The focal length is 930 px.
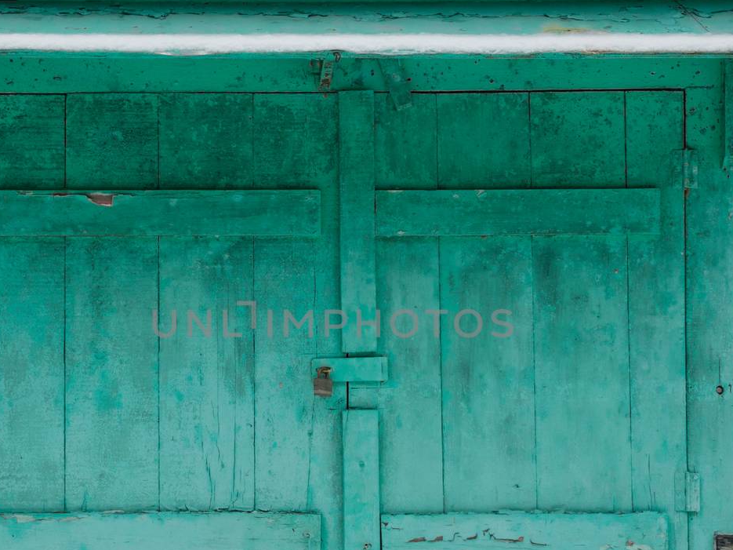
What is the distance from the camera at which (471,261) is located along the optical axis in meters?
2.68

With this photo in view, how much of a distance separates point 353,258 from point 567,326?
2.10 feet

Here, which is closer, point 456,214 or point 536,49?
point 536,49

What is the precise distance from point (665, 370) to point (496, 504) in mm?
612

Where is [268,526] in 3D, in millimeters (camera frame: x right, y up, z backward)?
(-276, -710, -2585)

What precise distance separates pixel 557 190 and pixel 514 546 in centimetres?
101

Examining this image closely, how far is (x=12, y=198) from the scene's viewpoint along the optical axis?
8.51ft

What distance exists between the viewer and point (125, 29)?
2266mm

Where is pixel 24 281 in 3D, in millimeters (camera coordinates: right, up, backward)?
(-976, -18, -2622)

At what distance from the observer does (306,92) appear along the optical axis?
269 centimetres

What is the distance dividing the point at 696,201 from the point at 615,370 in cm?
53

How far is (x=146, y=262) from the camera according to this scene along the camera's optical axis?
264 centimetres

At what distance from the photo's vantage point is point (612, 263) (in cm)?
269

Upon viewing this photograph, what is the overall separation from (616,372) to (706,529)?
51cm

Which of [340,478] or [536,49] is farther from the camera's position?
[340,478]

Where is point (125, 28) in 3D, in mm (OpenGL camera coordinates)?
(-588, 597, -2272)

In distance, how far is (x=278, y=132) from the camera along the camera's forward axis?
106 inches

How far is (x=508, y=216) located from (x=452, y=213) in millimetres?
157

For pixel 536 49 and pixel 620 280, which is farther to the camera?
pixel 620 280

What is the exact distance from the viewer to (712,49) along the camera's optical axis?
2.18m

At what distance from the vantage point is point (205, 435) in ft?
8.62
